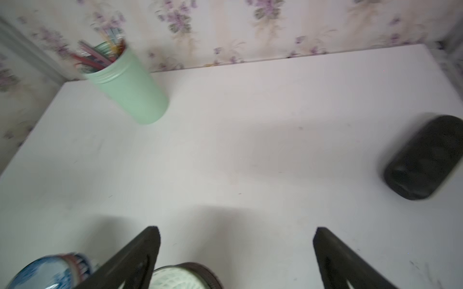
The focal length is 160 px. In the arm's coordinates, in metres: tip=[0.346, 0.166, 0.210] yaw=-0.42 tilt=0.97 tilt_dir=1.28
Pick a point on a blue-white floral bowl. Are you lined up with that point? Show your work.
Blue-white floral bowl: at (47, 273)
Where the gripper would land, going straight down: (255, 237)
Offset right in the picture ≈ -0.315 m
Offset up in the picture ≈ -0.050 m
Picture right, in the arm's axes = (cos(yaw), sin(yaw)) = (cos(-0.42), sin(-0.42)) = (0.913, -0.408)
Picture up, in the arm's axes = (-sin(yaw), cos(yaw)) = (0.408, 0.913)
Move = offset right × picture right + offset up × picture up = -0.315 × (0.913, -0.408) + (-0.050) × (0.408, 0.913) = (-0.308, 0.083) m
Target = tip + move = (0.346, 0.166) + (-0.308, 0.083) = (0.038, 0.249) m
Length of the move = √((-0.308)² + 0.083²) = 0.319 m
Lined up (within 0.02 m)? 0.319 ≥ 0.02, so no
